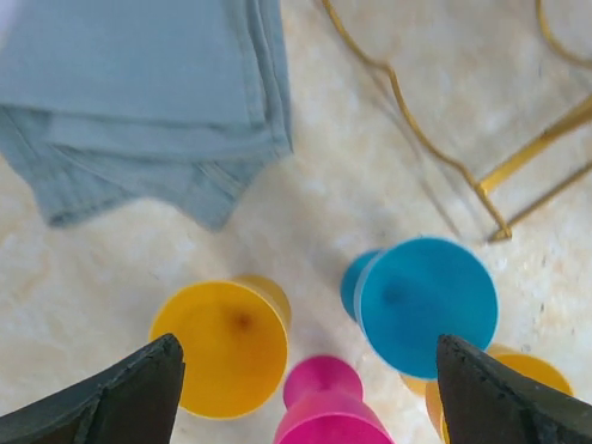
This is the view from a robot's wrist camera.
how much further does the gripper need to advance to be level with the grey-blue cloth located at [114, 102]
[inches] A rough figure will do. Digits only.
11

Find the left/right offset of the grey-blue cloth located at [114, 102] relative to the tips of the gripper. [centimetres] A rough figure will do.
left 17

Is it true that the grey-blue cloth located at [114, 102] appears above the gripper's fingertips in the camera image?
yes

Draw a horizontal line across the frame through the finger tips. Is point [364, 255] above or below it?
above

